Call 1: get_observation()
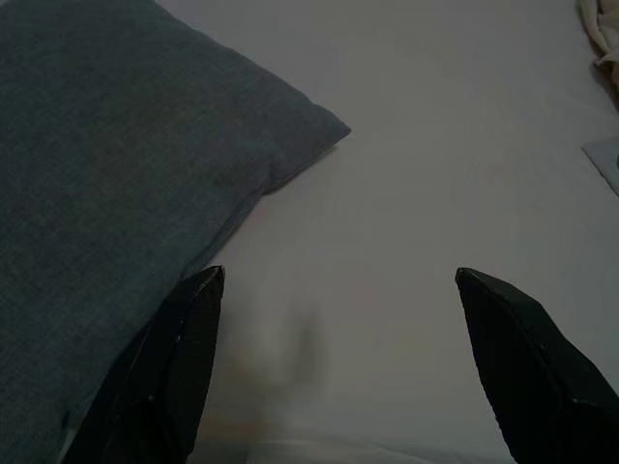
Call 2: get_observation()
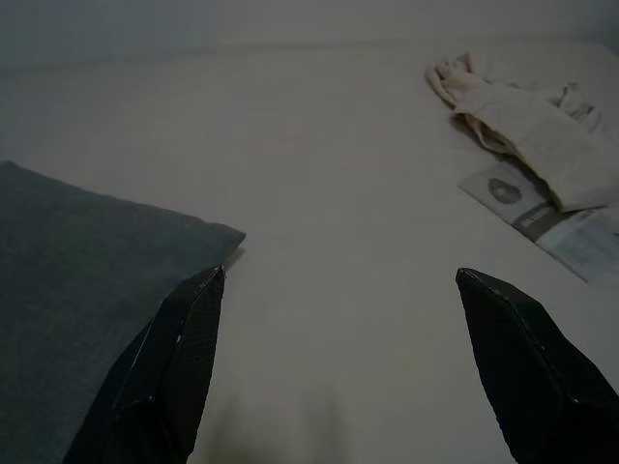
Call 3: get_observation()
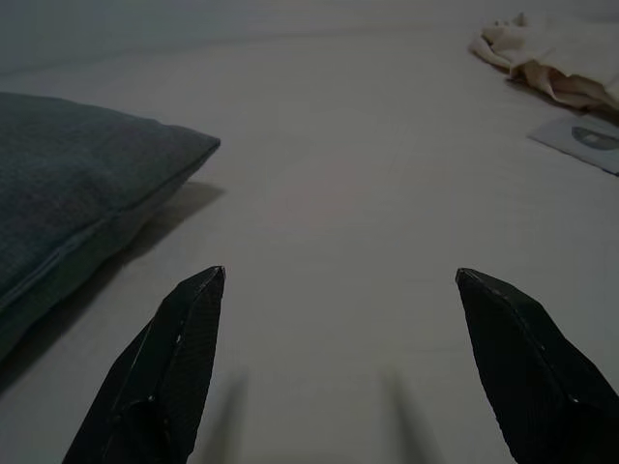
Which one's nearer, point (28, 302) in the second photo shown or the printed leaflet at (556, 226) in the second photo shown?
point (28, 302) in the second photo shown
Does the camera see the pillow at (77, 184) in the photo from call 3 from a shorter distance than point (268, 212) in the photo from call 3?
yes
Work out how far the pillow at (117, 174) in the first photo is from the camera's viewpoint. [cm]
23.8 cm
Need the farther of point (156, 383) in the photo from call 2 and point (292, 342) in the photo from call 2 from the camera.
point (292, 342) in the photo from call 2
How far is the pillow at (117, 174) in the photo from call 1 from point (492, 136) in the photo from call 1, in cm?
39.5 cm
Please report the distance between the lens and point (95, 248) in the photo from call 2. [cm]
33.7 cm
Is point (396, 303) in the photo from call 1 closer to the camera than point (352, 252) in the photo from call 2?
yes
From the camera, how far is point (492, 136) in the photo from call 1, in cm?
44.8 cm
